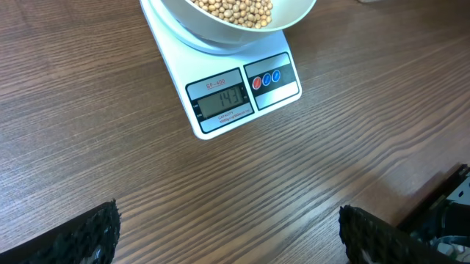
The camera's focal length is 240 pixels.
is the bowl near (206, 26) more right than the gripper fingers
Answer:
No
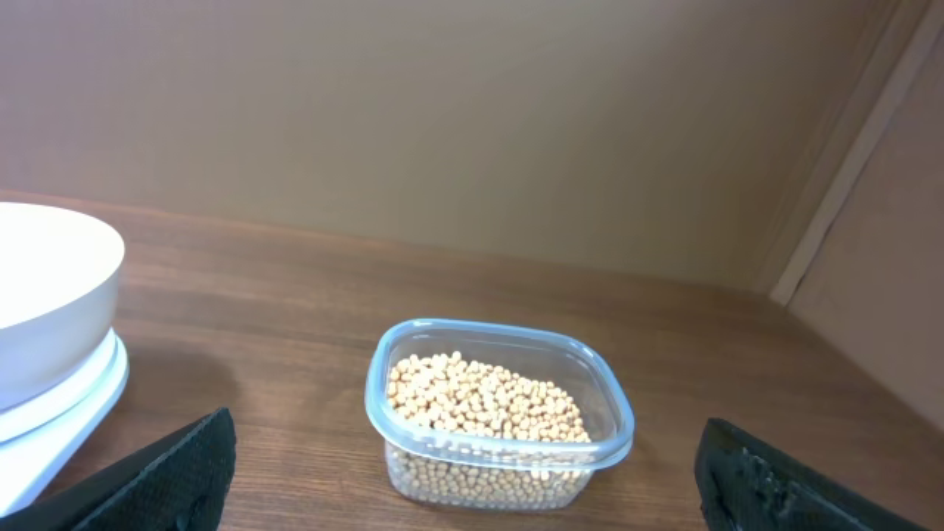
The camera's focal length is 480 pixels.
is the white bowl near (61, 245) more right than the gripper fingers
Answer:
No
